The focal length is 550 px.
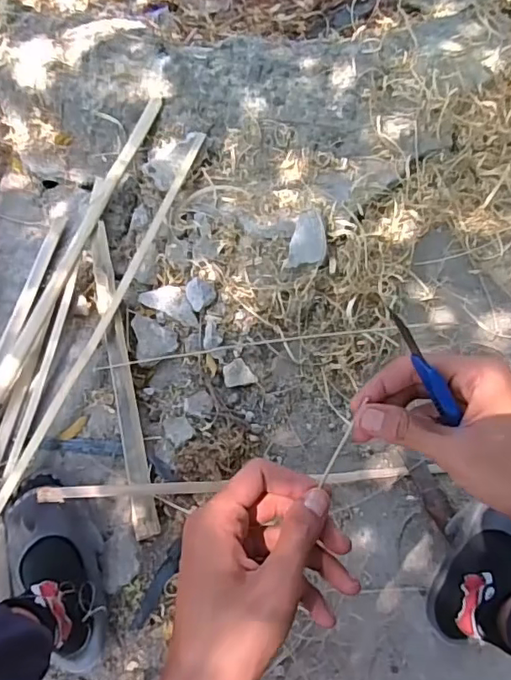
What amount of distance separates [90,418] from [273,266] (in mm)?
437

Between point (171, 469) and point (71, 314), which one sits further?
point (71, 314)

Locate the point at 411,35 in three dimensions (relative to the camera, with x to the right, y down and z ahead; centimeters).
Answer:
(34.0, -66.3, 118.8)

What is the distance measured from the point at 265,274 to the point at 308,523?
30.29 inches

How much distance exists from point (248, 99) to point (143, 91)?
0.227m

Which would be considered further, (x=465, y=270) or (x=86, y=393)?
(x=465, y=270)

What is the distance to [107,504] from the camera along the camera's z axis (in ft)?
2.963

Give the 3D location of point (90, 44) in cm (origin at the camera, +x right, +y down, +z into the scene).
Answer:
(-37.5, -67.3, 126.7)

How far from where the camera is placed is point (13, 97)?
1241 mm

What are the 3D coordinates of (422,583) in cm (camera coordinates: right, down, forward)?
(26.4, 38.6, 84.7)

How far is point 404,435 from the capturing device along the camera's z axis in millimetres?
327

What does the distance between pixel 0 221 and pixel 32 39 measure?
446mm

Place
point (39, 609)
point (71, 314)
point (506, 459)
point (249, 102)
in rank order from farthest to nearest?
point (249, 102)
point (71, 314)
point (39, 609)
point (506, 459)

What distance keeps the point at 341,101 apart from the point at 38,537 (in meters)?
1.001

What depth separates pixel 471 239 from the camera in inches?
43.20

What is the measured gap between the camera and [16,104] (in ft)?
4.059

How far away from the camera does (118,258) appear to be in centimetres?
108.9

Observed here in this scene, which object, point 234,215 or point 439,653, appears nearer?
point 439,653

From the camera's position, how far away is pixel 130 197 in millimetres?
1147

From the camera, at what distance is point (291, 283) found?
101.9cm

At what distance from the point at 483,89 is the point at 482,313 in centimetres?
51.2

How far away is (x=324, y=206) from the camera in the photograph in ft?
3.362

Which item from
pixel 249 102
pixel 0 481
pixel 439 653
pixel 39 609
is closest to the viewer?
pixel 39 609
